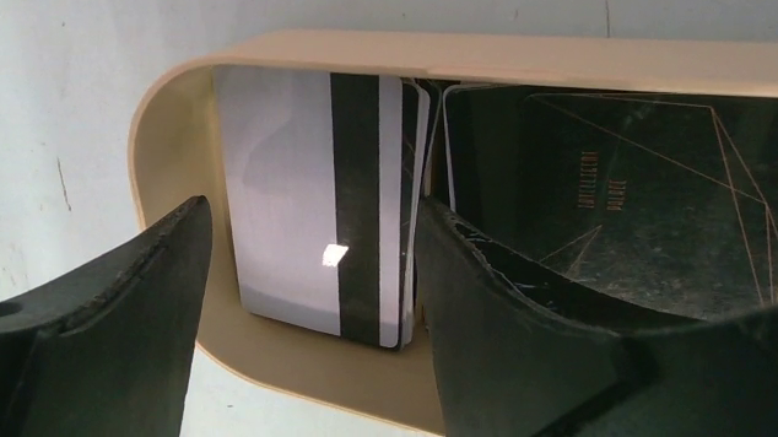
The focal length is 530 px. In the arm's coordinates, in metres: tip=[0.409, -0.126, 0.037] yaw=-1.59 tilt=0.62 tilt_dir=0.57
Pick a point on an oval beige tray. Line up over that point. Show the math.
Oval beige tray: at (362, 379)
Going straight down, the gripper lands at: (311, 208)
Offset right in the picture ≈ 0.018 m
Offset up in the picture ≈ -0.050 m
Picture right, in the arm's axes = (cos(yaw), sin(yaw)) = (cos(-1.59), sin(-1.59)) = (-0.019, -1.000)
Picture up, in the arm's axes = (-sin(yaw), cos(yaw)) = (1.000, -0.019)
Move = offset right × picture right + offset up × picture up = 0.018 × (-0.019, -1.000) + (-0.050) × (1.000, -0.019) = (-0.050, -0.017) m
New position = tip + move = (0.409, -0.126) + (-0.050, -0.017) = (0.359, -0.143) m
Distance to move = √((-0.050)² + (-0.017)²) = 0.053 m
Already lined up (within 0.02 m)? 0.053 ≥ 0.02, so no
